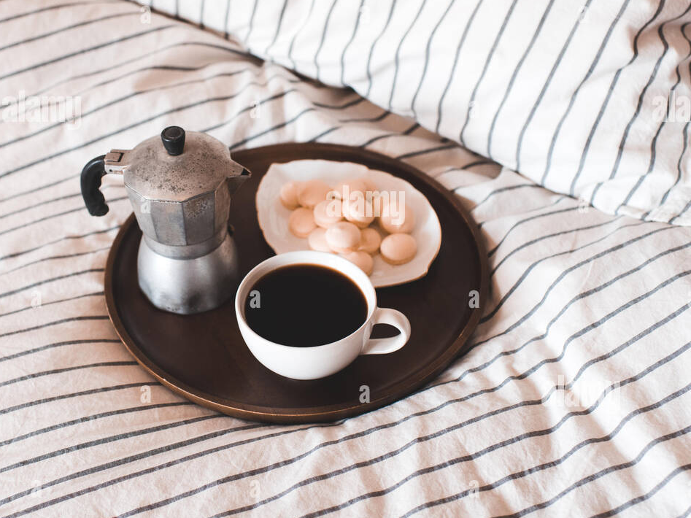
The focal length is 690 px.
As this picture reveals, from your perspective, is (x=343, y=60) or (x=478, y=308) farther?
(x=343, y=60)

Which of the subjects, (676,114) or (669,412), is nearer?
(669,412)

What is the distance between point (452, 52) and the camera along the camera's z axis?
70 centimetres

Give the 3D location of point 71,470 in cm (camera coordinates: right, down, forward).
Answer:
(-20, 16, 53)

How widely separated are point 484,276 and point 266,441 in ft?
0.85

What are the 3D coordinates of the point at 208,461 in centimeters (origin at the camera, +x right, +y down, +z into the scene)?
(-10, 15, 53)

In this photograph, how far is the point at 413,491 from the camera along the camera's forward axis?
1.68 feet

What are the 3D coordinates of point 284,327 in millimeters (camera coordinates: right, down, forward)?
(-48, 55, 551)

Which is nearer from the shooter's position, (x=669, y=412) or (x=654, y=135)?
(x=669, y=412)

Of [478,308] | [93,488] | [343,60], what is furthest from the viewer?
[343,60]

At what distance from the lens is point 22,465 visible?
527 millimetres

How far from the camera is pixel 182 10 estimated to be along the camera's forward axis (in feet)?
2.84

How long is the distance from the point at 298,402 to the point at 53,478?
0.19m

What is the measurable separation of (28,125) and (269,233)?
33 centimetres

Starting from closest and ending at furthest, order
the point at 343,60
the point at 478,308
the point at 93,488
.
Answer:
the point at 93,488 < the point at 478,308 < the point at 343,60

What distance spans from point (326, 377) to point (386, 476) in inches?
3.7

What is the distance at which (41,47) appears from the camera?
2.69ft

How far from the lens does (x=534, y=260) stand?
2.11 feet

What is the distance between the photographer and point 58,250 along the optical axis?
68cm

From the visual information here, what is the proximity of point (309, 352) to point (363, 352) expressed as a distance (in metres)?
0.06

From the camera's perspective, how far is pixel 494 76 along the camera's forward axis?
687 millimetres

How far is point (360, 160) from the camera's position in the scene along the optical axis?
30.0 inches

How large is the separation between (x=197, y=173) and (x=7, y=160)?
0.35 m
